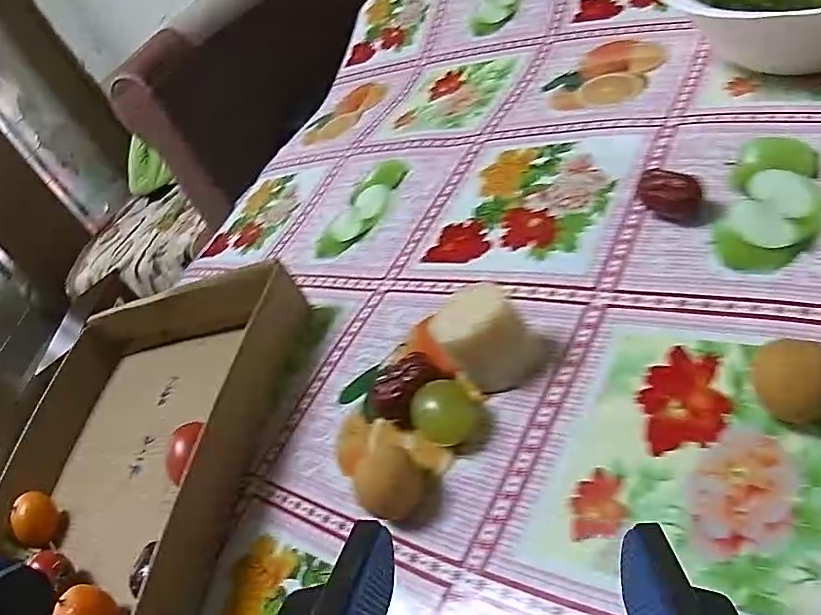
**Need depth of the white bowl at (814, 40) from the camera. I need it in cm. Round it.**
It's roughly 24 centimeters from the lens.

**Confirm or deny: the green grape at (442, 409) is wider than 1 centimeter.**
Yes

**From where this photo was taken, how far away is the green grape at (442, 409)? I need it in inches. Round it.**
Estimated at 9 inches.

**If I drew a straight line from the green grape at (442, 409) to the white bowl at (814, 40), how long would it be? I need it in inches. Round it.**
Roughly 10 inches.

